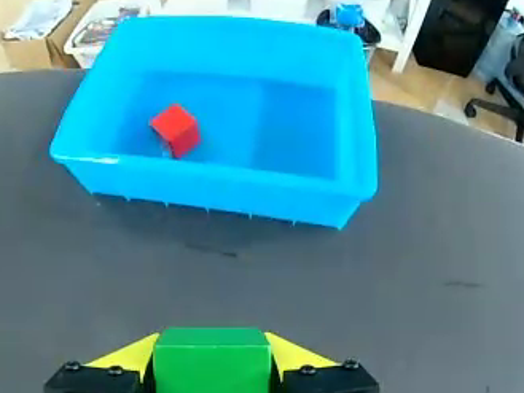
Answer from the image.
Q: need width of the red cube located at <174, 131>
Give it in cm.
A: It measures about 3.2 cm.
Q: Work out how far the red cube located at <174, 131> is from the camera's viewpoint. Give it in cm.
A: About 26.0 cm from the camera.
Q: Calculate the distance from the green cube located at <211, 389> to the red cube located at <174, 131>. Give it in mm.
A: It's about 213 mm.
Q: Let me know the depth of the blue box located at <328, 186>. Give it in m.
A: Around 0.192 m.
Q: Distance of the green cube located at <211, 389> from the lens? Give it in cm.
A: Approximately 8.6 cm.
